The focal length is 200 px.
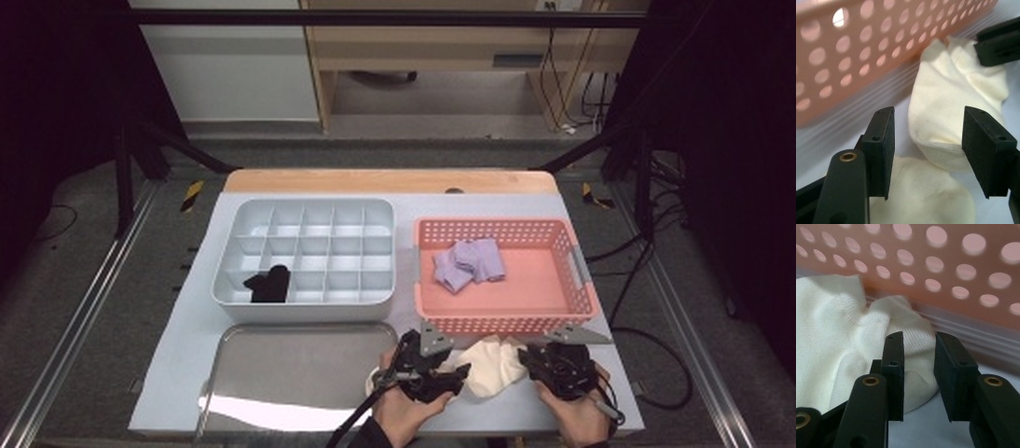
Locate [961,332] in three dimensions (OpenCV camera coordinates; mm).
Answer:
(33, -2, 124)

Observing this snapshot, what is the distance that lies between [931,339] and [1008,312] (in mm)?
42

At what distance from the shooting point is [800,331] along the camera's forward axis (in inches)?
4.04

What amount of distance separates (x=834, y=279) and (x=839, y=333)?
3.5 cm

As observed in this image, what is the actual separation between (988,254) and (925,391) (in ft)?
0.216

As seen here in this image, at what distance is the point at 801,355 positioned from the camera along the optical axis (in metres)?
0.102

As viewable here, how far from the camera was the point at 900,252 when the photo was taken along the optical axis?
97 mm

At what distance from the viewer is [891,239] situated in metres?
0.092

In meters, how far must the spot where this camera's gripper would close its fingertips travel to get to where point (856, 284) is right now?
0.052

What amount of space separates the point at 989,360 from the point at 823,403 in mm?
92

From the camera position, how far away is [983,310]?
4.44 inches

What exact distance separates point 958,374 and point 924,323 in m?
0.048

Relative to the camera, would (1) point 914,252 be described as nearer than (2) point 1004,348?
Yes

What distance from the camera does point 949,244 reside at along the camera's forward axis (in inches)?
3.25

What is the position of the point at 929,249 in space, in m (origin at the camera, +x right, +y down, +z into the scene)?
(0.010, -0.038, 0.089)

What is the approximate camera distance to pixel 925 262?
97 mm

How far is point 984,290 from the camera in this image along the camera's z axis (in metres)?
0.099

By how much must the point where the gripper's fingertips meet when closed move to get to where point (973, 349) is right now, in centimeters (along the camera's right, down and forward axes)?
(3.3, -0.1, 0.7)

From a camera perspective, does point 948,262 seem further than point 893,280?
No

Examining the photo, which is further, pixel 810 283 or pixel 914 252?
pixel 810 283

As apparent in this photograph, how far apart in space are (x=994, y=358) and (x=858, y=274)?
0.092m

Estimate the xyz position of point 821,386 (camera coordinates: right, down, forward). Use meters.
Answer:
(-0.044, 0.025, 0.100)

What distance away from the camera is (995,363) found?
115 millimetres

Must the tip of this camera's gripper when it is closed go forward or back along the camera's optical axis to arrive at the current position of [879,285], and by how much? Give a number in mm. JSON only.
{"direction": "forward", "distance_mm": 18}

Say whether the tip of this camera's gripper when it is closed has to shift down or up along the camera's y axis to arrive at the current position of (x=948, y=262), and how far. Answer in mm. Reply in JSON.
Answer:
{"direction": "up", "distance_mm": 41}
